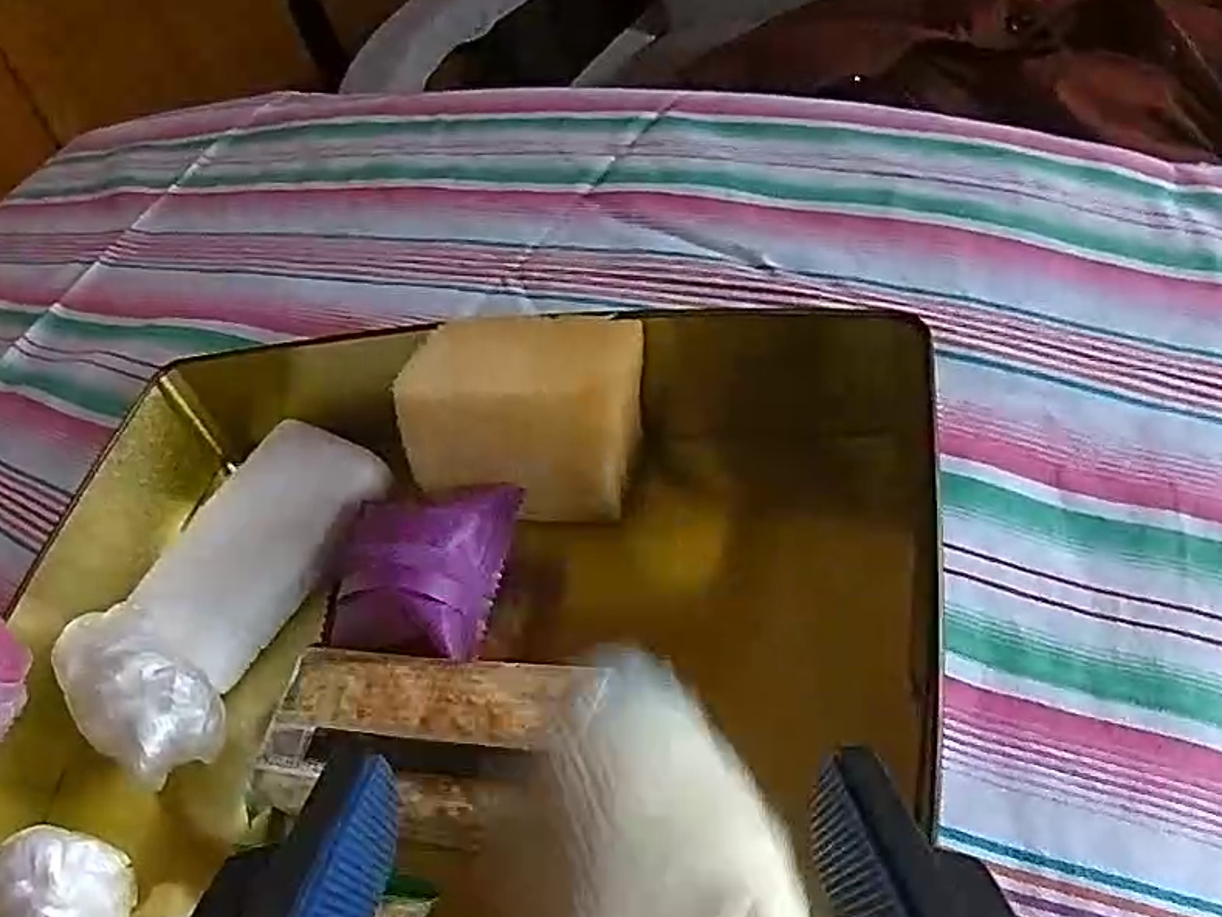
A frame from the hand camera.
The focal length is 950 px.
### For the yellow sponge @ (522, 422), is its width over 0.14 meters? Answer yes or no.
no

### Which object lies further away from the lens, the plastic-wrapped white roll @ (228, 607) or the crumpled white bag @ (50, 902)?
plastic-wrapped white roll

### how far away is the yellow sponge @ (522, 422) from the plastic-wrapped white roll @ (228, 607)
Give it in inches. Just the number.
4.4

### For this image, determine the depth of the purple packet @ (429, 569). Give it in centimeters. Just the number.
25.3

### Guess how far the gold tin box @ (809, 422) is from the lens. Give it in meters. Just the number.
0.272

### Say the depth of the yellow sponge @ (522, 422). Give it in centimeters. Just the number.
25.9

